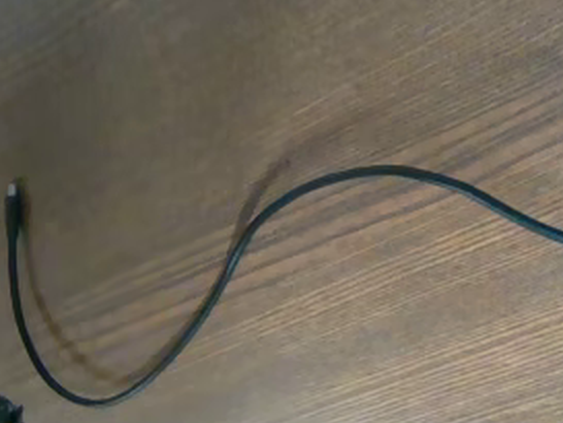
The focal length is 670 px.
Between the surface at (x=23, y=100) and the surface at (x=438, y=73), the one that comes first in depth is the surface at (x=438, y=73).
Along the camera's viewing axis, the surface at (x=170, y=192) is 37.4 cm out.
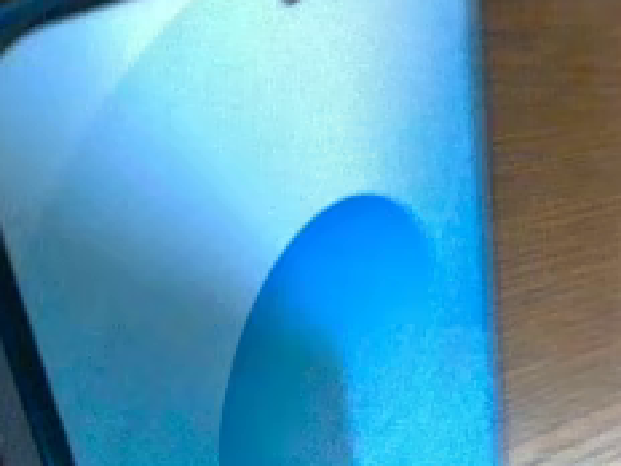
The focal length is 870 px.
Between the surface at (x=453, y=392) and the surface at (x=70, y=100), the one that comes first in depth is the surface at (x=70, y=100).
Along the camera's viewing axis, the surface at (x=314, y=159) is 9.3 cm out.
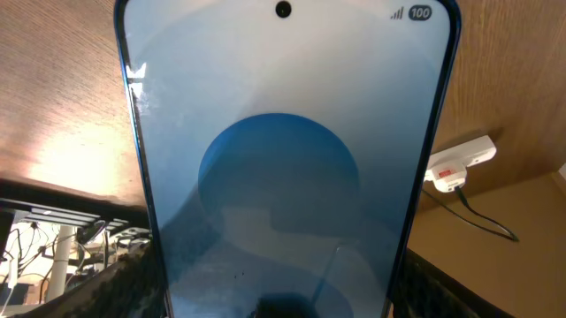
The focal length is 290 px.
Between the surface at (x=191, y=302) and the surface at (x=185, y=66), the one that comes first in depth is the surface at (x=185, y=66).
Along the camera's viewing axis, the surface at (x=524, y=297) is 66.6 cm out.
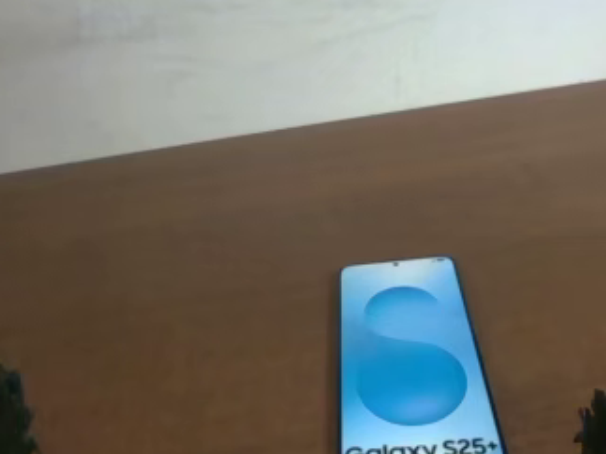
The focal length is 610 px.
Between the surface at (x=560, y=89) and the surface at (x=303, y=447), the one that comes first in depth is the surface at (x=303, y=447).
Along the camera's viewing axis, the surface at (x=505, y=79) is 61.5 cm out.
